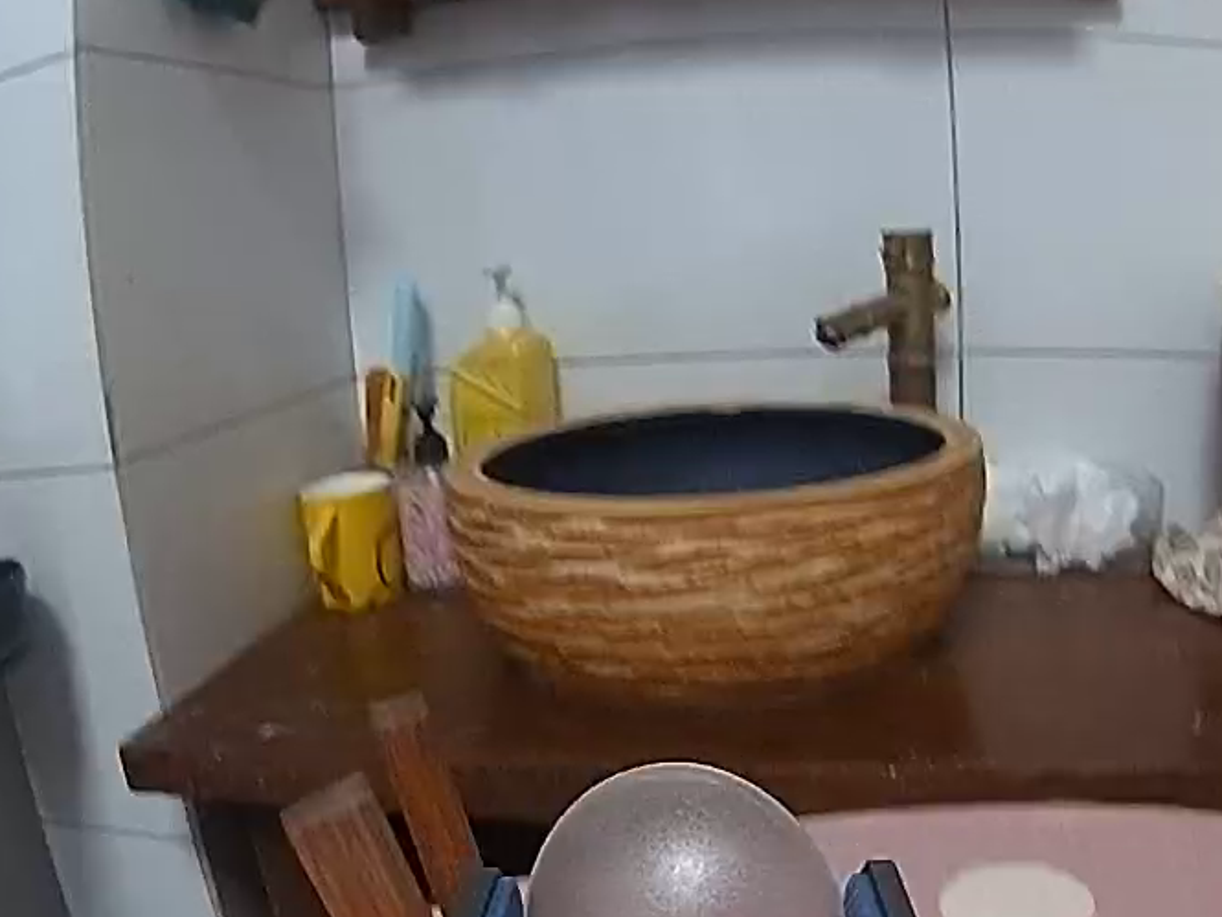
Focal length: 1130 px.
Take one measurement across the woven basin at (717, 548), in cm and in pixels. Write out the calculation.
Real size ≈ 33.2 cm
Opposite edges: (460, 561), (974, 544)
Size in the image = √((974 − 460)² + (561 − 544)²) = 514 px
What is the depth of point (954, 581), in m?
0.74
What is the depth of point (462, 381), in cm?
99.7
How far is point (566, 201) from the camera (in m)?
1.00
